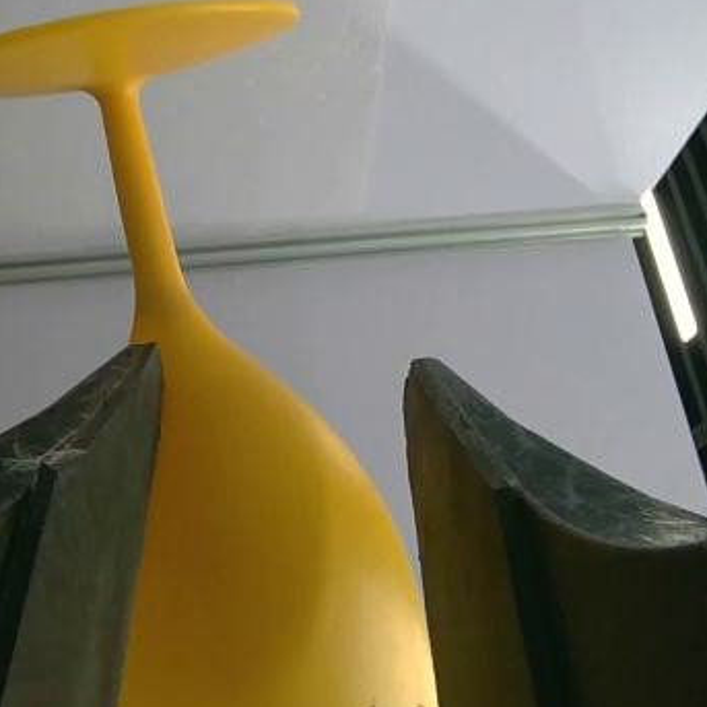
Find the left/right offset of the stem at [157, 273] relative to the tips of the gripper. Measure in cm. left by 2.4 centimeters
